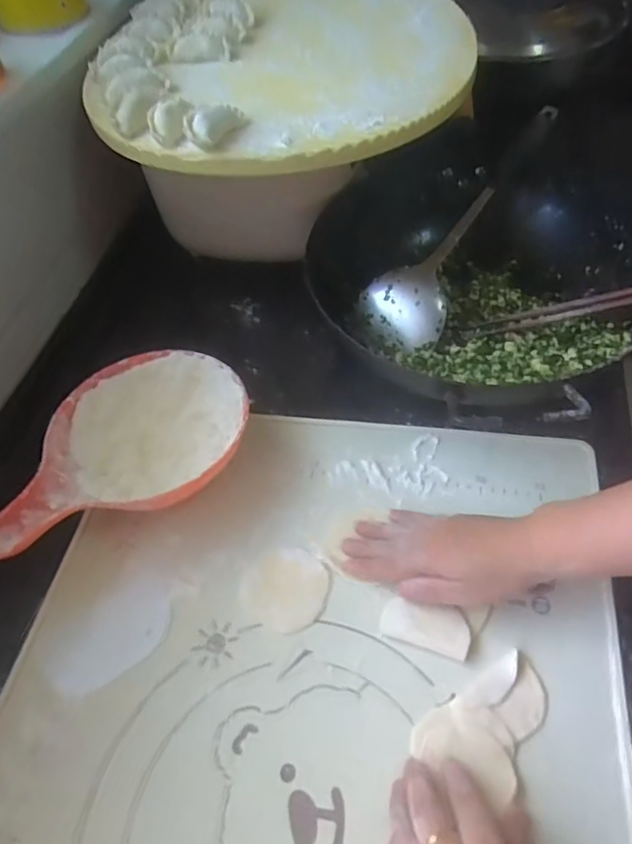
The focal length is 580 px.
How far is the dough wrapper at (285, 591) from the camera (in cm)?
46.1
